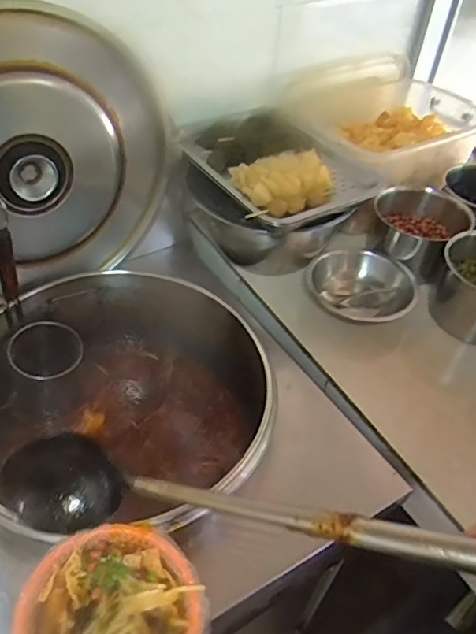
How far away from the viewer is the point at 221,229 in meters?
0.958

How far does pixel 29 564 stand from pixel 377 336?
0.671 m

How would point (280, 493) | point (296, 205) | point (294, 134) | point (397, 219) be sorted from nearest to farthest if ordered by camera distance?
point (280, 493), point (296, 205), point (294, 134), point (397, 219)

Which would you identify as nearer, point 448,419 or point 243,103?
point 448,419

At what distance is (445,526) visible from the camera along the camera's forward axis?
758 mm

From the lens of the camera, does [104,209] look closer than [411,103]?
Yes

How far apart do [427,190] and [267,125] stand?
1.178 feet

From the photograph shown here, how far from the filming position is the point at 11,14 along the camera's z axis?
2.242ft

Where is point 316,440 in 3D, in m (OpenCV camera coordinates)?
(0.112, 0.180, 0.796)

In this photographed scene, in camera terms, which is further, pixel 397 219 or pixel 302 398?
pixel 397 219

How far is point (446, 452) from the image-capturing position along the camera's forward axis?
842 mm

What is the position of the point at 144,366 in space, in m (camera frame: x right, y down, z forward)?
(-0.179, 0.094, 1.016)

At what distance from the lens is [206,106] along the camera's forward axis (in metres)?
1.193

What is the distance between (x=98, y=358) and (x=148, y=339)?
10.0cm

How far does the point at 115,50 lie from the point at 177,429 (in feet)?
1.890

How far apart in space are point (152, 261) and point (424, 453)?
24.29 inches

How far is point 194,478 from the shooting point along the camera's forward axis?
34.11 inches

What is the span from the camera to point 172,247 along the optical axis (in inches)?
43.62

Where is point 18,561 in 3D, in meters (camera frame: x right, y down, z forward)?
(-0.269, 0.298, 0.640)

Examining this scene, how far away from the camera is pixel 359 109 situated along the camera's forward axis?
131.2 centimetres

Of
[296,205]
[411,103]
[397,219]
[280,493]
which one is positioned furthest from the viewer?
[411,103]

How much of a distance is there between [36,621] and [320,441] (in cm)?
43.6

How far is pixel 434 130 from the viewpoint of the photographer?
4.242ft
